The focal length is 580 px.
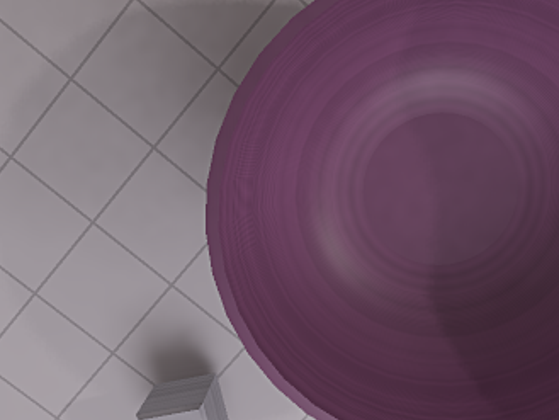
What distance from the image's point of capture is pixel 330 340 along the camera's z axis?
164 millimetres

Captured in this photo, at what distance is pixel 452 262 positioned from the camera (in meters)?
0.176

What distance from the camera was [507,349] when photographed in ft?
0.539

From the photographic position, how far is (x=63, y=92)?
0.600 feet

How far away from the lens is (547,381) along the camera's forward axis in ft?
0.499

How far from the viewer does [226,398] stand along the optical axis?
0.653 feet

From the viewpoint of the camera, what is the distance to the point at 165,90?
179 millimetres
